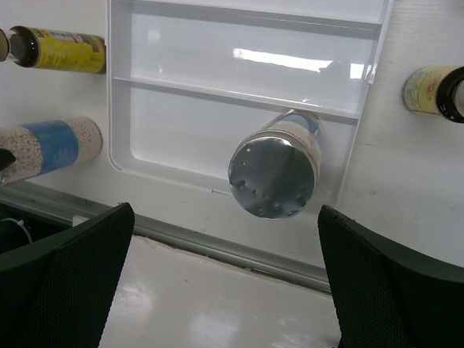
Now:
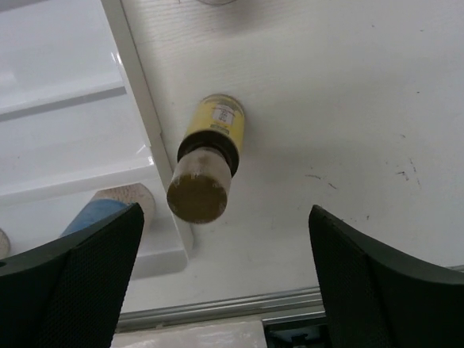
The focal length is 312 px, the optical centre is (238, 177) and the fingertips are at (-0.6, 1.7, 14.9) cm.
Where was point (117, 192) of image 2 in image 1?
[309, 113]
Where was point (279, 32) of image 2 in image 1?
out of view
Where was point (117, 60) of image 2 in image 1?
out of view
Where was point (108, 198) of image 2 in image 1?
[301, 114]
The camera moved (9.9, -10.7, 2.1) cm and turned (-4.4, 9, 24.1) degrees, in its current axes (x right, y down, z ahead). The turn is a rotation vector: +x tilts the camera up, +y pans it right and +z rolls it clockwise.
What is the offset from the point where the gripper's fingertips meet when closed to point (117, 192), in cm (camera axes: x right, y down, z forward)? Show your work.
In image 1: (309, 113)
Lens distortion: small
Corrected for the turn = (309, 113) rotated by (4.4, -9, -24.1) degrees = (224, 76)
Shift in y = 76 − 192 = -116 px
Pixels from centre = 76 − 177 = -101 px
Depth = (focal length × move down − pixels from centre × move ahead) / shift = (312 × (-10.7) − (-101) × 2.1) / (-116) = (-3338.4 − (-212.1)) / (-116) = -3126.3 / (-116) = 27.0 cm
Right of the camera = (x − centre x) × depth / focal length = (117 − 238) × 27.0 / 312 = -10.5 cm
Down from the camera = (y − centre y) × depth / focal length = (192 − 177) × 27.0 / 312 = 1.3 cm
Offset = (right, down, depth) − fingertips = (-10.5, 1.3, 27.0) − (-0.6, 1.7, 14.9) = (-9.9, -0.4, 12.1) cm
Between the fingers? no
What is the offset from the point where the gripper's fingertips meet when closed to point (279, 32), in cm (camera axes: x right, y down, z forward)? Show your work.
In image 1: out of view, so can't triangulate
Depth ≈ 24.7 cm
Right of the camera = (x − centre x) × depth / focal length = (279 − 238) × 24.7 / 312 = 3.2 cm
Down from the camera = (y − centre y) × depth / focal length = (32 − 177) × 24.7 / 312 = -11.5 cm
Offset = (right, down, depth) − fingertips = (3.2, -11.5, 24.7) − (-0.6, 1.7, 14.9) = (3.8, -13.2, 9.8) cm
Between the fingers? no
